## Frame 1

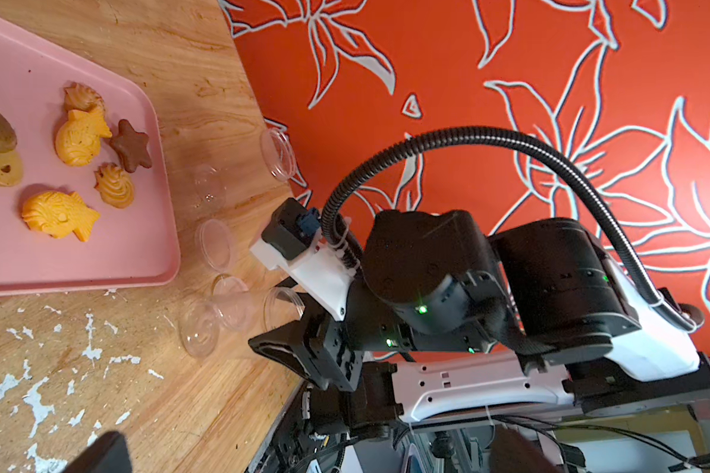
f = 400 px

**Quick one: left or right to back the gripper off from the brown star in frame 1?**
right

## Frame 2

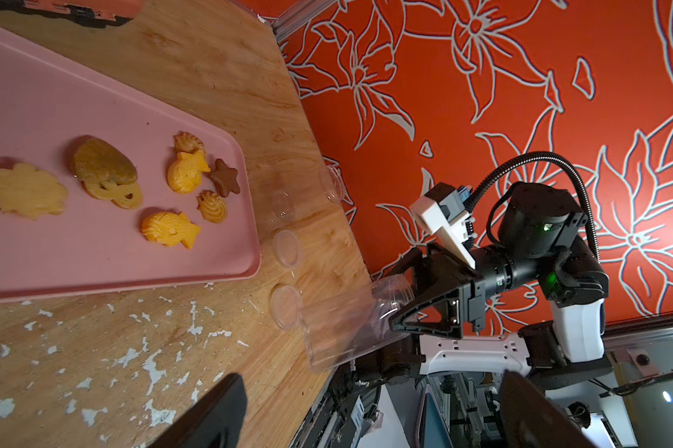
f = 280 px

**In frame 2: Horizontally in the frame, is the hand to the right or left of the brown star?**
right

